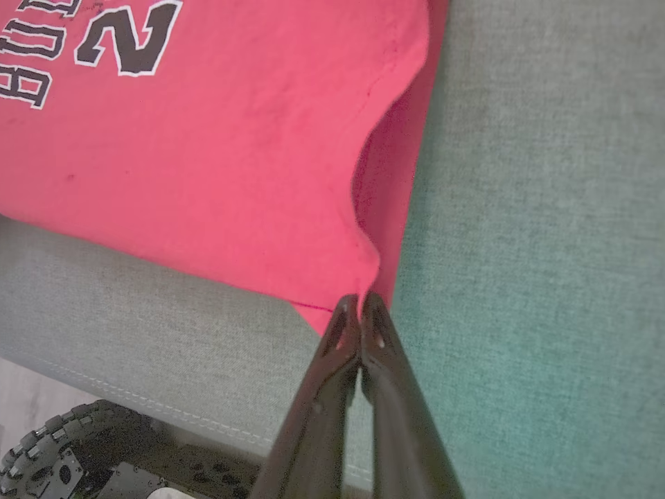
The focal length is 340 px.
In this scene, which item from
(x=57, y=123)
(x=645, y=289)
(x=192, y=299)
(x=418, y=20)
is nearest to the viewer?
(x=645, y=289)

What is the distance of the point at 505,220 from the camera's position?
0.391ft

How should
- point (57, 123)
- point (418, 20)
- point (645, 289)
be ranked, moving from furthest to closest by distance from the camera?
1. point (57, 123)
2. point (418, 20)
3. point (645, 289)

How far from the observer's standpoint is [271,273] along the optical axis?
0.14m

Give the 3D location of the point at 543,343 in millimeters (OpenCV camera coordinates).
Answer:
(74, 33, 112)

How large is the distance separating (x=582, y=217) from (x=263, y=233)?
0.12 metres

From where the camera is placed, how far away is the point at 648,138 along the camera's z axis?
0.10 meters

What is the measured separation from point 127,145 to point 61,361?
148mm

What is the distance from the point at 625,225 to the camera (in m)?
0.10

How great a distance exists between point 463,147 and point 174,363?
0.565 ft

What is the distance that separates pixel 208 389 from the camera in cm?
17.3

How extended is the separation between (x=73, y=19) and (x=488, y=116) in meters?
0.25

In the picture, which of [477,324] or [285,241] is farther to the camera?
[285,241]

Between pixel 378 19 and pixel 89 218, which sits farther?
pixel 89 218

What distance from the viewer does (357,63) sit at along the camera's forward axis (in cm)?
14.4

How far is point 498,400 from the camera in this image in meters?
0.12

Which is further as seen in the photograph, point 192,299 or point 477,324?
point 192,299

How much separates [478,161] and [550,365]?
77 millimetres

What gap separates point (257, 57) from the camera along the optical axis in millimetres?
162

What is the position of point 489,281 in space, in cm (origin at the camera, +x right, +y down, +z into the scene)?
(5.7, 1.2, 12.0)

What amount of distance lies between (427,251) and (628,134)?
0.08 m

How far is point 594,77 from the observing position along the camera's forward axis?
4.49 inches

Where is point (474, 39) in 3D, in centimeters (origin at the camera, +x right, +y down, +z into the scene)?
(5.4, -8.0, 13.1)
